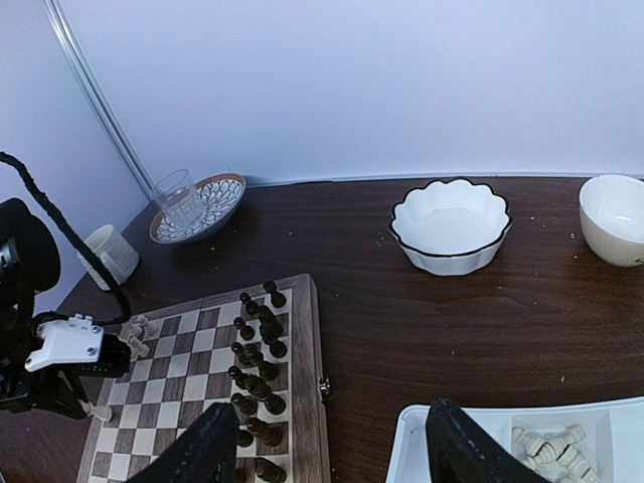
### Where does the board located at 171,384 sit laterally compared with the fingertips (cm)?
17.0 to the left

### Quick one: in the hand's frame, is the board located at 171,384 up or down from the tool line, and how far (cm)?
18.6 down

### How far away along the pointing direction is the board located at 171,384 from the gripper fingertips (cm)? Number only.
16.7

